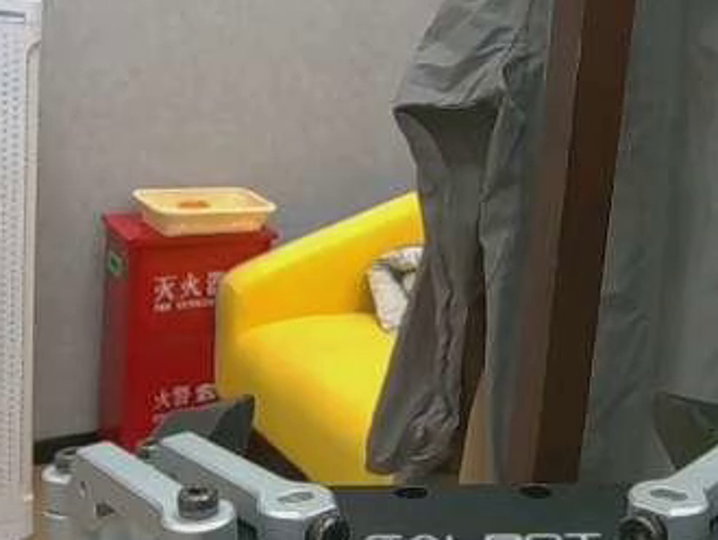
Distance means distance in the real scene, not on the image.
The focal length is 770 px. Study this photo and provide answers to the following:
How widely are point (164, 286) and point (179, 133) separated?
1.474ft

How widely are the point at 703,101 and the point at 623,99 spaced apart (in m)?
0.093

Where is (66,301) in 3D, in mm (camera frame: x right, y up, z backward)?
(-735, -77, -1957)

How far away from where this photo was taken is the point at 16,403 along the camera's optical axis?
4.917 feet

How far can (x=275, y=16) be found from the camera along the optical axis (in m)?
2.053

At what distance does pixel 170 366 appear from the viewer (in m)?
1.852

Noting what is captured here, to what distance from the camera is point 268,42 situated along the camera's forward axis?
6.776ft

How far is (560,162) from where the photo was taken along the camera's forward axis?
548 millimetres

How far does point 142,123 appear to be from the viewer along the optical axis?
76.43 inches

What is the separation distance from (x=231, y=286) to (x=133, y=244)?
0.791 feet

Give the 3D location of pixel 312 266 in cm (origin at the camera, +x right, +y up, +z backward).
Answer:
(-11.4, 1.0, -191.9)

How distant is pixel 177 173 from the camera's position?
2026mm

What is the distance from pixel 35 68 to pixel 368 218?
91.8 centimetres

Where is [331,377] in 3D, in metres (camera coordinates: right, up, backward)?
(-0.055, -0.224, -1.633)

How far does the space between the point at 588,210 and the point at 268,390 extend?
4.029 ft

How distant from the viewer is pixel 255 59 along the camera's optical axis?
206.0cm

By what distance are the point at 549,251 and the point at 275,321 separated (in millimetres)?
1382

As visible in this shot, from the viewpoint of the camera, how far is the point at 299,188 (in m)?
2.237
